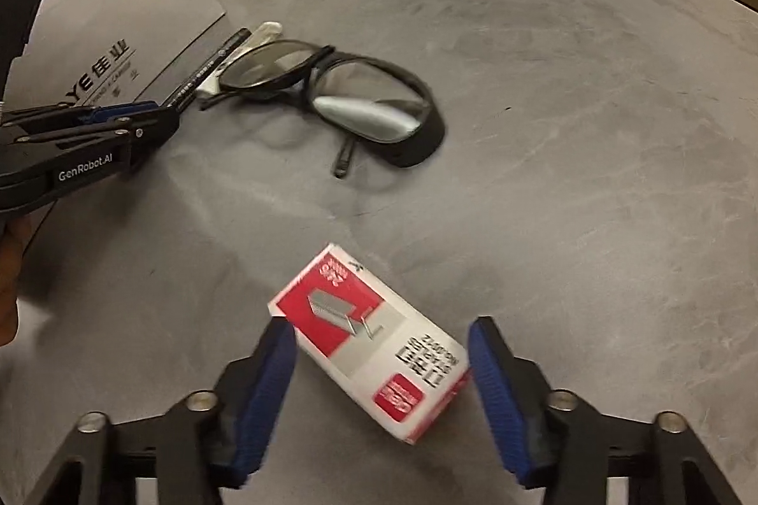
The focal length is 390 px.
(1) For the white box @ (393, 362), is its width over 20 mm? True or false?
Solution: true
